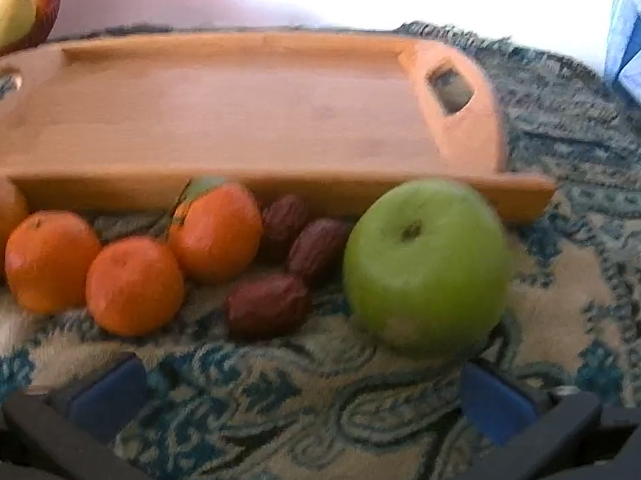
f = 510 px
Q1. Compared to the empty wooden tray at <230, 111>, does the green apple at <426, 267> lie to the left or the right in this wrist-camera image?
A1. right

Q2. Would a 70 millimetres gap between the fingers be too small for the green apple at <426, 267>?
A2. Nope.

Q3. To get the green apple at <426, 267> to the empty wooden tray at <230, 111>, which way does it have to go in the frame: down or up?
A3. up

